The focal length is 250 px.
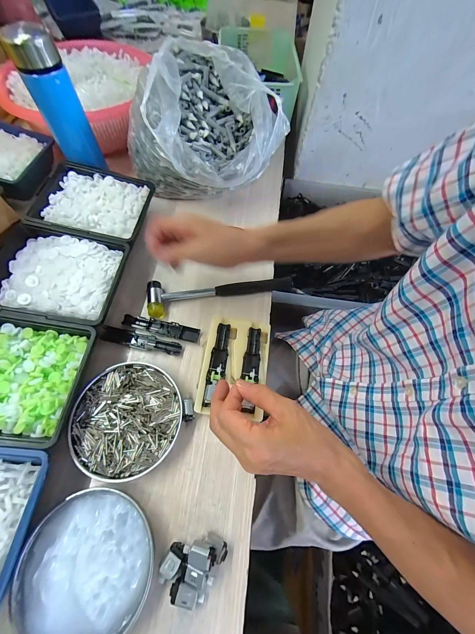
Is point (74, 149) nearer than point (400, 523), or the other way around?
point (400, 523)

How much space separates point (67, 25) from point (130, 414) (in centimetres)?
123.2

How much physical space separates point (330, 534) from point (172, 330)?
1.326 ft

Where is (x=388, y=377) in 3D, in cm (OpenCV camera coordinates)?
(20.1, 8.0, 33.9)

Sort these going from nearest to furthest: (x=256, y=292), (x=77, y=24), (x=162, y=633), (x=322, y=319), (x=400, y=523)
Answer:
(x=400, y=523)
(x=162, y=633)
(x=256, y=292)
(x=322, y=319)
(x=77, y=24)

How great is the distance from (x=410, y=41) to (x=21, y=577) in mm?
899

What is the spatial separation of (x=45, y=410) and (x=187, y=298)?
0.232m

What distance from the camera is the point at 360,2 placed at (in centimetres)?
39.9

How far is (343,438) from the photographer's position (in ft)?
1.278

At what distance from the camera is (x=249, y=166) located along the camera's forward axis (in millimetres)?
453

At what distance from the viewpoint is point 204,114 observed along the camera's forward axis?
455 mm

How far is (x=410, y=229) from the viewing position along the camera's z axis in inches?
11.73

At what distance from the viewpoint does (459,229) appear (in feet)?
0.724

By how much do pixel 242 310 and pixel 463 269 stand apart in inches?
10.91

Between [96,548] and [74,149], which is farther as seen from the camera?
[74,149]

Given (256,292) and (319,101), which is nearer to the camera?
(256,292)

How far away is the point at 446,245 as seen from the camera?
0.760ft

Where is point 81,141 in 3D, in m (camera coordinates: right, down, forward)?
(-0.279, -0.314, 0.452)

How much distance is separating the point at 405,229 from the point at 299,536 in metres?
0.463

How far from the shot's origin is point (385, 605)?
20.72 inches

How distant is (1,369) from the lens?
30.0 centimetres

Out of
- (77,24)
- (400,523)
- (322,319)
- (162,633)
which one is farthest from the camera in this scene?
(77,24)

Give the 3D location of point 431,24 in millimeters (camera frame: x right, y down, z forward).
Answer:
(308, -465, 402)
